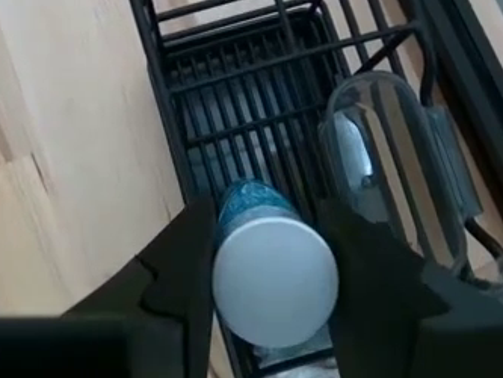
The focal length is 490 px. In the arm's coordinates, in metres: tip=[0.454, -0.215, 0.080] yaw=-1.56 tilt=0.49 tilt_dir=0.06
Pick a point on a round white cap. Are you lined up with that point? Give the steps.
Round white cap: at (275, 280)
Going straight down, the gripper lands at: (266, 218)
Error right in the picture ≈ 0.000 m
Error up in the picture ≈ -0.009 m
Picture right, in the arm's axes = (cos(yaw), sin(yaw)) = (cos(-1.56), sin(-1.56)) = (0.011, -1.000)
Picture up, in the arm's axes = (-sin(yaw), cos(yaw)) = (1.000, 0.011)
Move = error right · picture right + error up · picture up = 0.000 · (0.011, -1.000) + (-0.009) · (1.000, 0.011) = (-0.009, 0.000) m
New position = tip + move = (0.454, -0.215) + (-0.009, 0.000) = (0.445, -0.215) m
Length of the move = √((-0.009)² + 0.000²) = 0.009 m
Lined up (within 0.02 m)? 0.009 < 0.02, so yes
